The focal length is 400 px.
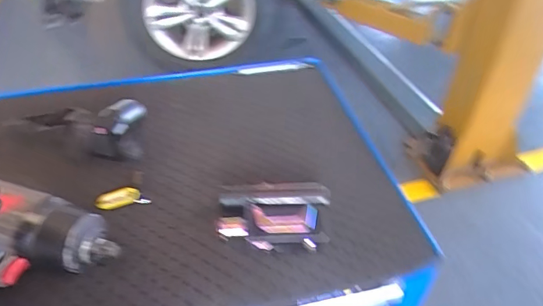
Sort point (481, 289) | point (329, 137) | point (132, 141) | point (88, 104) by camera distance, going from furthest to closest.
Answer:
1. point (481, 289)
2. point (88, 104)
3. point (329, 137)
4. point (132, 141)

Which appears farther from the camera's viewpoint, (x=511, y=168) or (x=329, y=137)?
(x=511, y=168)

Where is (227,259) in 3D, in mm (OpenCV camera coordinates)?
(-49, 118, 447)

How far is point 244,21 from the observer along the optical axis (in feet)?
6.711

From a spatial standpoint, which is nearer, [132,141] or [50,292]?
[50,292]

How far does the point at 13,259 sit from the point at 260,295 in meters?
0.256

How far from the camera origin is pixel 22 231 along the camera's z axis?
0.410m

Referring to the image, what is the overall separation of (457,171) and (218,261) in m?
1.950

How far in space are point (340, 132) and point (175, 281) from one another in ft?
1.115

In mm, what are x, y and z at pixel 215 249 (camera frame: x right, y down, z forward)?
(-64, 109, 458)

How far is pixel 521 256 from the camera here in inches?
69.71

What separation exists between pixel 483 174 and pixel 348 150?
6.177 ft

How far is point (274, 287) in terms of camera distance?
16.76 inches

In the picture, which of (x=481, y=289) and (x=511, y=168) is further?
(x=511, y=168)

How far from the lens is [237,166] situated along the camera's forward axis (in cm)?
57.7

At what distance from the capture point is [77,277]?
433 millimetres

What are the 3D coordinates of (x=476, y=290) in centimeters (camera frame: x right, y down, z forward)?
(85.0, 56.8, 166.9)

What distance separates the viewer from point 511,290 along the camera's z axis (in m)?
1.678

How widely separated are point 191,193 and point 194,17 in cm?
175.4

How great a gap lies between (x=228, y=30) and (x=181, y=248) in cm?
177.2

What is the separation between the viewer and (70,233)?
1.313 feet

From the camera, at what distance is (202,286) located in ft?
1.402

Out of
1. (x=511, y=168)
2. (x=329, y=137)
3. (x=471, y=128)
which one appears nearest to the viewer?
(x=329, y=137)
